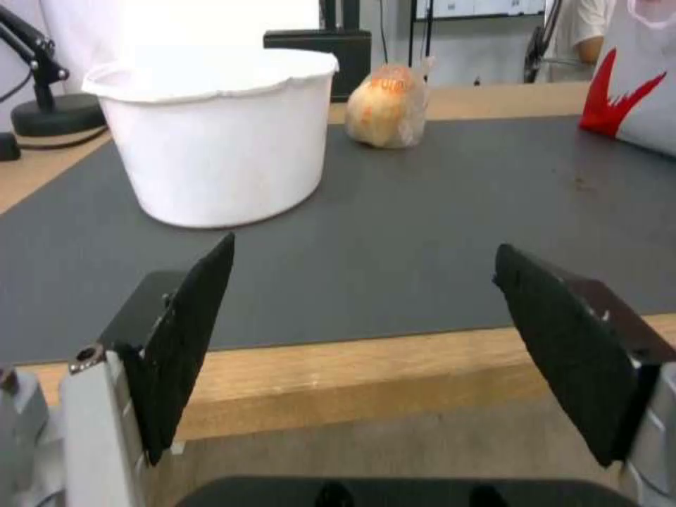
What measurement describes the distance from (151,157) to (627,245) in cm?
38.4

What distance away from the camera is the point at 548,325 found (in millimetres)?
102

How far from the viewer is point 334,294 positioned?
0.23 meters

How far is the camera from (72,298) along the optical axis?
23.2cm

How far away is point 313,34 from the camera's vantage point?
2.020ft

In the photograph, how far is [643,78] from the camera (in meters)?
0.41

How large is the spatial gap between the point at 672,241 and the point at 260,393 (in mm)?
331

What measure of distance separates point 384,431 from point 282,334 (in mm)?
999

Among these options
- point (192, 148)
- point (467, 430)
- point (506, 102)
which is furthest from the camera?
point (467, 430)

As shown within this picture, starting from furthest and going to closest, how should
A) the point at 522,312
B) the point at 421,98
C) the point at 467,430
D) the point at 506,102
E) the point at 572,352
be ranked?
the point at 467,430 > the point at 506,102 > the point at 421,98 > the point at 522,312 > the point at 572,352

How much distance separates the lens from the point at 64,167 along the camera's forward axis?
42.0 cm

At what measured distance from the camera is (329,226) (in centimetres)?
30.1

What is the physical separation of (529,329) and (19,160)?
0.59 metres

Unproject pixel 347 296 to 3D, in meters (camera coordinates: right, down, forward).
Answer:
(0.007, 0.021, 0.233)

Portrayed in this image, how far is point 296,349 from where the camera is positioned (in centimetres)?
20.2

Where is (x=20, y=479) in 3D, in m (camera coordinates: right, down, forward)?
(-0.065, 0.035, 0.070)

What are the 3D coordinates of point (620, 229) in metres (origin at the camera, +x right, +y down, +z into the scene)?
(0.243, -0.017, 0.290)

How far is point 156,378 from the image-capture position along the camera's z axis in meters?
0.08

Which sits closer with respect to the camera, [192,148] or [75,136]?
[192,148]

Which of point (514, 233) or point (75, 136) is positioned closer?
point (514, 233)

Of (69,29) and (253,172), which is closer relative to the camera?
(253,172)

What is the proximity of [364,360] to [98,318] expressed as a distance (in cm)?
16.9

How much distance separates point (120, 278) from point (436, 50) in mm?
3084
